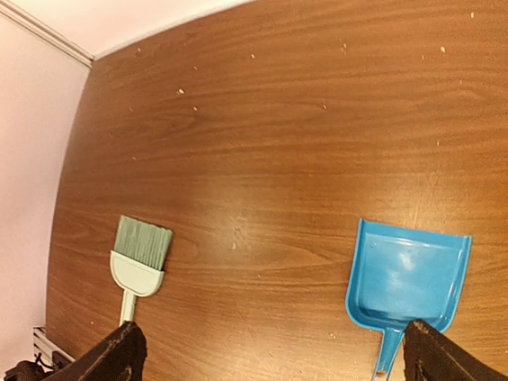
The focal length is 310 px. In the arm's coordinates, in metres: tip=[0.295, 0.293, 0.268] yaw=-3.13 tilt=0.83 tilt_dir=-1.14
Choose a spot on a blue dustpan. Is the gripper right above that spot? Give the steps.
Blue dustpan: pixel (407, 273)
Spot straight below the gripper: (365, 297)
Offset right in the picture ≈ 0.048 m
Offset up in the picture ≈ 0.021 m
Picture right, in the arm's axes = (cos(yaw), sin(yaw)) = (cos(-3.13), sin(-3.13)) = (-1.000, -0.012)
Picture up, in the arm's axes = (-sin(yaw), cos(yaw)) = (0.012, -1.000)
Move = offset right · picture right + offset up · picture up = 0.048 · (-1.000, -0.012) + 0.021 · (0.012, -1.000) = (-0.048, -0.022) m
New position = tip + move = (0.295, 0.293) + (-0.048, -0.022) = (0.247, 0.271) m
Length of the move = √((-0.048)² + (-0.022)²) = 0.053 m
Lined up (within 0.02 m)? 0.053 ≥ 0.02, so no
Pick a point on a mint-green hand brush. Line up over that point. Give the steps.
Mint-green hand brush: pixel (142, 242)
Spot straight below the gripper: (365, 297)
Offset right in the picture ≈ -0.322 m
Offset up in the picture ≈ 0.076 m
Picture right, in the arm's axes = (cos(yaw), sin(yaw)) = (cos(-3.13), sin(-3.13)) = (-1.000, -0.012)
Picture up, in the arm's axes = (-sin(yaw), cos(yaw)) = (0.012, -1.000)
Move = offset right · picture right + offset up · picture up = -0.322 · (-1.000, -0.012) + 0.076 · (0.012, -1.000) = (0.323, -0.072) m
New position = tip + move = (0.295, 0.293) + (0.323, -0.072) = (0.618, 0.221) m
Length of the move = √(0.323² + (-0.072)²) = 0.331 m
Lined up before the move (within 0.02 m)? 0.331 ≥ 0.02, so no
